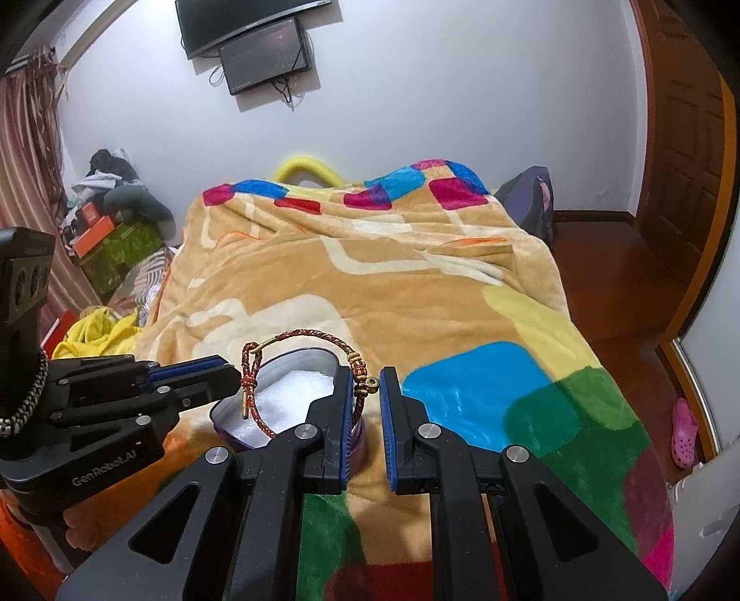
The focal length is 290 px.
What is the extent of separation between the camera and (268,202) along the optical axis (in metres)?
0.591

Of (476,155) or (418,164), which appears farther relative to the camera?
(476,155)

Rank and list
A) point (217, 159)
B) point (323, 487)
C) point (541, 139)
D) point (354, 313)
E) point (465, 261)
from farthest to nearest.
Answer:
point (217, 159)
point (541, 139)
point (465, 261)
point (354, 313)
point (323, 487)

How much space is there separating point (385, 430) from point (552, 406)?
14.6cm

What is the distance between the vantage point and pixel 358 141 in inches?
46.68

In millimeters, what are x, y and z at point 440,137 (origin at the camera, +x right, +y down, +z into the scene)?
(380, -792, 1141)

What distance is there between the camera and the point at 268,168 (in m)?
1.282

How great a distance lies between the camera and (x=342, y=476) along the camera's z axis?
66mm

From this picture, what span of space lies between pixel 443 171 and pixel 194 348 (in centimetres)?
61.6

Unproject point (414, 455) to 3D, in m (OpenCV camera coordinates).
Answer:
(0.015, 0.043, 0.072)

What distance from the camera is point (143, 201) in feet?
4.020

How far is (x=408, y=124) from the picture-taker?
111.6 cm

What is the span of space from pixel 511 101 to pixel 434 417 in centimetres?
147.2

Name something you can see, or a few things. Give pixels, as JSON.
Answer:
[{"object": "red braided bracelet", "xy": [301, 335]}]

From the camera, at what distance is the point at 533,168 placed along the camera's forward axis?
3.395ft

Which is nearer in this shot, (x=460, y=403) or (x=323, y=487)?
(x=323, y=487)

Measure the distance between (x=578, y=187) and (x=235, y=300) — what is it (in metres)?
1.794

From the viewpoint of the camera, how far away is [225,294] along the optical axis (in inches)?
12.82
